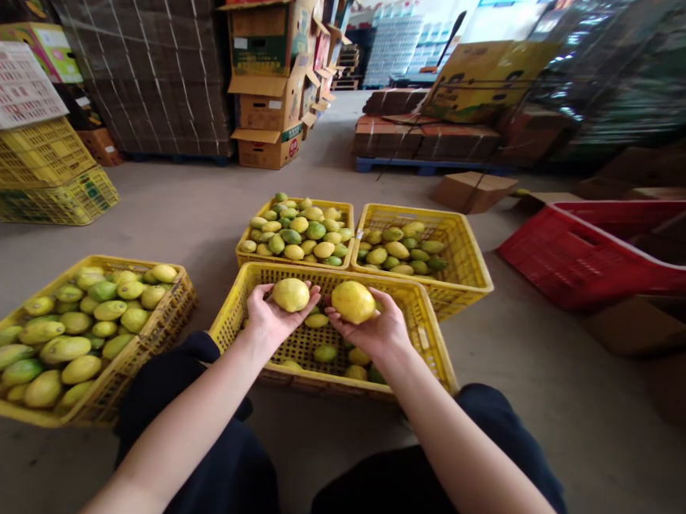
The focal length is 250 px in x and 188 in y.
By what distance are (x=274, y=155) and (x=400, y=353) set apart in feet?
6.230

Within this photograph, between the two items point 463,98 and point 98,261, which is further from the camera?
point 463,98

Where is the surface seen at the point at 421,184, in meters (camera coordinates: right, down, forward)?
(0.503, -0.682, 2.038)

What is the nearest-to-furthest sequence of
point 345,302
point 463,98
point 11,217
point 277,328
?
point 277,328, point 345,302, point 11,217, point 463,98

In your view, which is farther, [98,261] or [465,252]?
[465,252]

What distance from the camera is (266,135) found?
160.6cm

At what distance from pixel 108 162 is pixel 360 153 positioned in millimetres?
2074

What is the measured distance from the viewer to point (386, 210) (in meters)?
1.153

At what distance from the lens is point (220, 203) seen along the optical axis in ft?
4.456

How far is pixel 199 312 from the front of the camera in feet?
2.539

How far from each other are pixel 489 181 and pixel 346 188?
2.482ft

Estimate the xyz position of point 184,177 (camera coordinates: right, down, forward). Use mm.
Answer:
(-1188, -825, 1620)

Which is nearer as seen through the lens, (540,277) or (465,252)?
(465,252)

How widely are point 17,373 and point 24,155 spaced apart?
1164 mm

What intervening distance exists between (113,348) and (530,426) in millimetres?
1113

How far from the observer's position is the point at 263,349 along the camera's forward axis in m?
0.298

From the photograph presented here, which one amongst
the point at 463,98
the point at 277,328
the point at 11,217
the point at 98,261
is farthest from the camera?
the point at 463,98

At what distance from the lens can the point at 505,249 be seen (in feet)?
4.842

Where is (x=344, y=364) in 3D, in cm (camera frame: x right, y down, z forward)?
(-0.7, 41.7, 78.2)

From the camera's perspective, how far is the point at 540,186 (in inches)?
91.45

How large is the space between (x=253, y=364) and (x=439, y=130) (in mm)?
2189

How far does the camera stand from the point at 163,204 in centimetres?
127.7

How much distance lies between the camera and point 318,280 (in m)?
0.763
